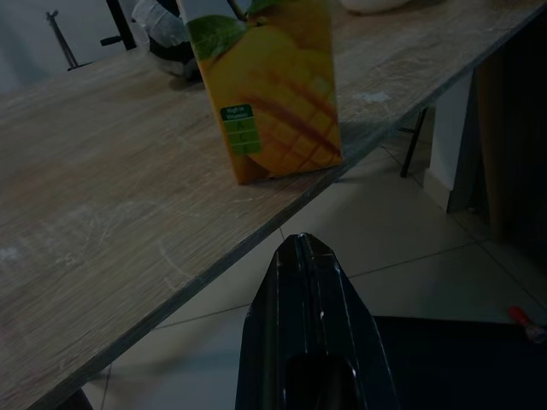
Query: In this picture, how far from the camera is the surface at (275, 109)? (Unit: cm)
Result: Around 19.1 centimetres
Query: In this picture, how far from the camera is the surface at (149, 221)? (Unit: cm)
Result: Around 20.4 centimetres
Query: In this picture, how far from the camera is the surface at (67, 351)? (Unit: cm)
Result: Around 13.9 centimetres
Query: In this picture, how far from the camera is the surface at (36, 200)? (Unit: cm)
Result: Around 25.4 centimetres
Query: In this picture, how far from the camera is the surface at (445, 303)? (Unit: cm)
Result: Around 90.4 centimetres
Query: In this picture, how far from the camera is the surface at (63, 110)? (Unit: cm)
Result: Around 44.3 centimetres
